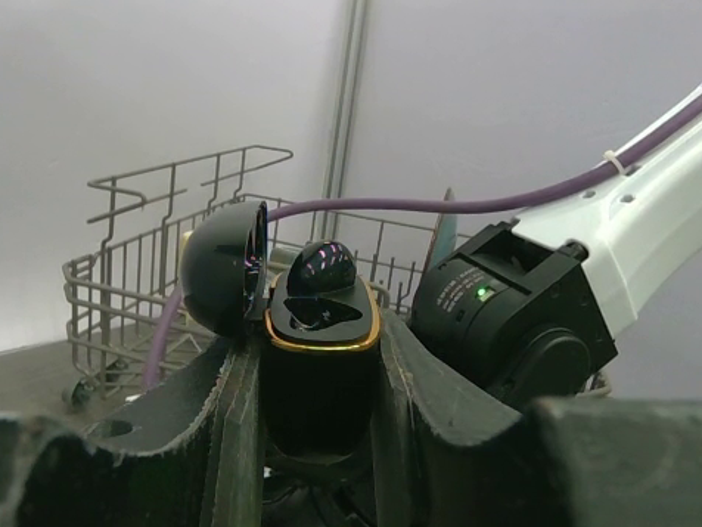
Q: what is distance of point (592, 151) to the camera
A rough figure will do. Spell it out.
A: thirty-two inches
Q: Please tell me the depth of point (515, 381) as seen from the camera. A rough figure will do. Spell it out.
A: nine inches
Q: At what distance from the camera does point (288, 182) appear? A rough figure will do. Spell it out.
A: forty inches
